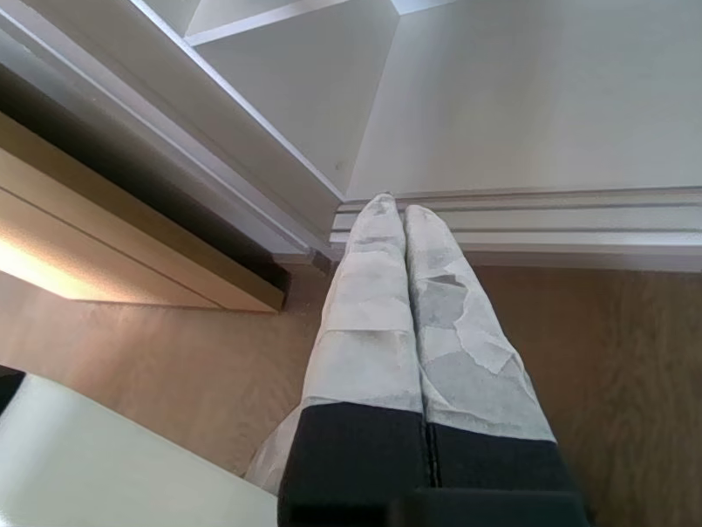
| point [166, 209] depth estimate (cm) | 103.2 |
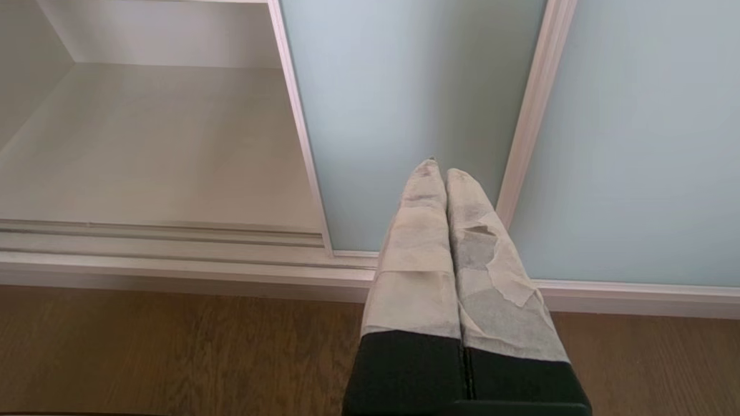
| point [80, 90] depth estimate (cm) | 113.7 |
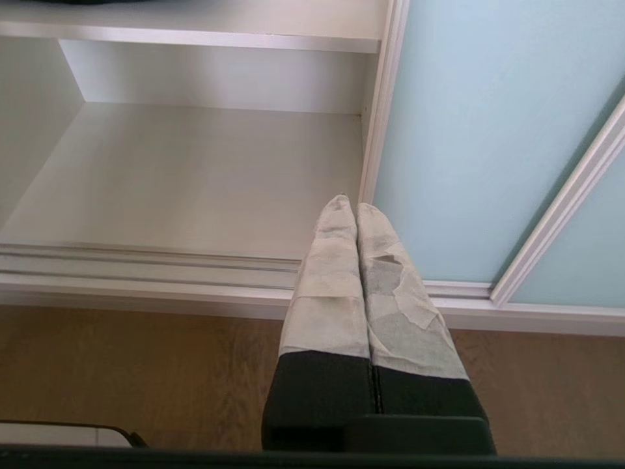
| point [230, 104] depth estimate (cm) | 114.8 |
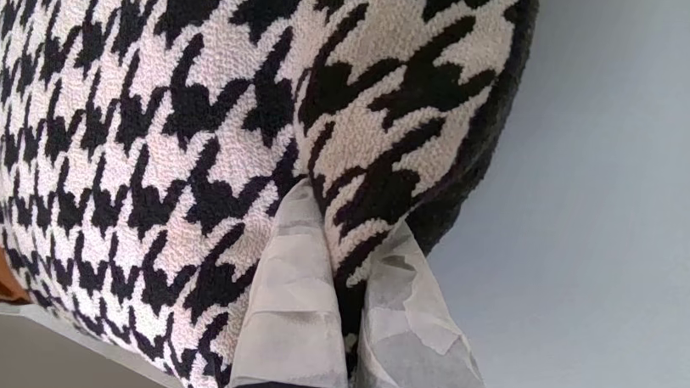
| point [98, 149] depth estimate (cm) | 19.0 |
